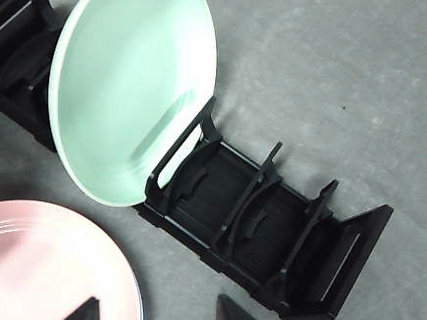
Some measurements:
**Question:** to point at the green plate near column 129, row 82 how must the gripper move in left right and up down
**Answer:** 0.024 m left / 0.030 m up

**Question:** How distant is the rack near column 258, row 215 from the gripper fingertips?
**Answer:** 0.334 m

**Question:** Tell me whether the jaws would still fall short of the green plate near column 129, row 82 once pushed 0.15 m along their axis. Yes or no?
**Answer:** Yes

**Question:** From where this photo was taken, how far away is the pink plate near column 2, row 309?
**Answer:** 0.387 m

